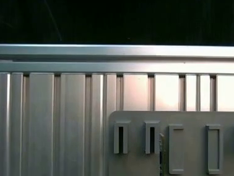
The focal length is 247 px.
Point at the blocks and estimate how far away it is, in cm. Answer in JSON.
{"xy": [176, 170], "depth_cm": 29.3}
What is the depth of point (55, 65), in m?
0.31
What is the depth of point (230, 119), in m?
0.30
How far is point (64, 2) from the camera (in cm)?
112.2
